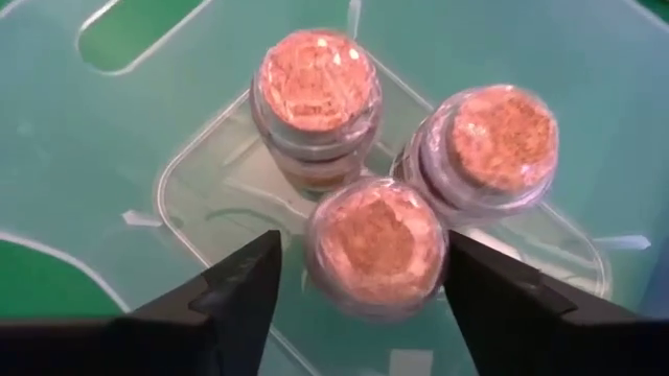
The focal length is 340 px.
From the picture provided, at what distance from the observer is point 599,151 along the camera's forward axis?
0.493 feet

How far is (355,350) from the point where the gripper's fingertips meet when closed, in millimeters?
56

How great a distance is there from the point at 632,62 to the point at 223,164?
0.200 metres

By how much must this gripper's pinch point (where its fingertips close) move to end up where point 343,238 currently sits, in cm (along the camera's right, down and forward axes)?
(-0.8, -0.5, -2.3)

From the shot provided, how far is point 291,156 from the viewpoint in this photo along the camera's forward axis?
101 millimetres

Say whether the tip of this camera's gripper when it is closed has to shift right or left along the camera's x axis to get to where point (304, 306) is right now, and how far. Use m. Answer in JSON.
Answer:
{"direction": "left", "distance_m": 0.022}

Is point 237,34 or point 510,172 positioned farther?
point 237,34

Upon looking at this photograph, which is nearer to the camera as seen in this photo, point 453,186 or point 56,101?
point 453,186

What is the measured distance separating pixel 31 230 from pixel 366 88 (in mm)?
166

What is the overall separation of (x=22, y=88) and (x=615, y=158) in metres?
0.283

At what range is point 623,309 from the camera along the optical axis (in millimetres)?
60

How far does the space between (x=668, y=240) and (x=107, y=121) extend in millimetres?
255

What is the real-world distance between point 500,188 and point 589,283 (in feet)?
0.294

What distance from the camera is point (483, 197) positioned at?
0.091 metres

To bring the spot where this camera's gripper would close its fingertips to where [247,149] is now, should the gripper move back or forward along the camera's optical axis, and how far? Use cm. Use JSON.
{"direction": "forward", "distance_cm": 4.7}

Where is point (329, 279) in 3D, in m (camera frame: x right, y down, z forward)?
(-0.001, 0.024, 0.086)

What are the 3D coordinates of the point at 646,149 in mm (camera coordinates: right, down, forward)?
(139, -16, 149)

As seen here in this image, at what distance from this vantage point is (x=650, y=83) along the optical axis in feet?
0.517

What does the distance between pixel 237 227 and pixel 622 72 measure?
19.3 cm

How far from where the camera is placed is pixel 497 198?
0.090 metres

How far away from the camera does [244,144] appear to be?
0.514 feet

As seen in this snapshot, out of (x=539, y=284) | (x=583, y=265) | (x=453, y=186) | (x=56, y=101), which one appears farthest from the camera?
(x=56, y=101)

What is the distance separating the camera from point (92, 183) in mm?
156

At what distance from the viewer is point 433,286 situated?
86 millimetres

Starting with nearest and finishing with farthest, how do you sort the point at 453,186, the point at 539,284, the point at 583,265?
the point at 539,284
the point at 453,186
the point at 583,265

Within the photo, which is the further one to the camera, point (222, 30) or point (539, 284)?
point (222, 30)

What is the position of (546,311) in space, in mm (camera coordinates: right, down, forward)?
(39, 23, 61)
